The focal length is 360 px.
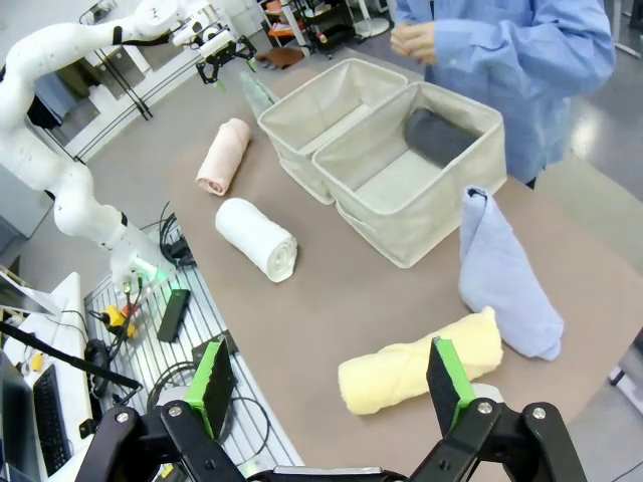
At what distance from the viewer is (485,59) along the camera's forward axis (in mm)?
455

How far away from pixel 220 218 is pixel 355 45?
2.858 meters

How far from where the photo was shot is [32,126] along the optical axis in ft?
9.628

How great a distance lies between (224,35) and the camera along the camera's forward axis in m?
0.680

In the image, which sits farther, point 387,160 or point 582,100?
point 582,100

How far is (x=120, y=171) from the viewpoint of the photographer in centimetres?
306.5

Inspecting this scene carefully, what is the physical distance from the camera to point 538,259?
0.522 meters

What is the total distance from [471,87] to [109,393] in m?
1.170

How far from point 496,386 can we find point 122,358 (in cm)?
93.7

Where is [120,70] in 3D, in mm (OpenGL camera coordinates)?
(-2235, 1968, -3250)

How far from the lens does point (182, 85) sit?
367.7 centimetres

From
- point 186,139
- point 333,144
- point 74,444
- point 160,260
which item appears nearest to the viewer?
point 333,144

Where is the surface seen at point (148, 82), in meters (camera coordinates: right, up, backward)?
(-1.977, 1.885, -3.510)

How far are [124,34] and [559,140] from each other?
1.025 m

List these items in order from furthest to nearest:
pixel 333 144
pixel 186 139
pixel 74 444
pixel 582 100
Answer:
pixel 186 139 → pixel 582 100 → pixel 74 444 → pixel 333 144

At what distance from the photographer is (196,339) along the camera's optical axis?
2.794ft

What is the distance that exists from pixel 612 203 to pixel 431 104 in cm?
140.6

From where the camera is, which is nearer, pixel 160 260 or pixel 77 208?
pixel 77 208

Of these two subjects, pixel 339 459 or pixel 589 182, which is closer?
pixel 339 459

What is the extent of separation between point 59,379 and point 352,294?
3.101 feet

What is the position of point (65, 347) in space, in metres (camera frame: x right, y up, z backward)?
(-0.805, -0.311, -0.914)

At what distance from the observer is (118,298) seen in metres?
1.010

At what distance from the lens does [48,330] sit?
99.3 cm
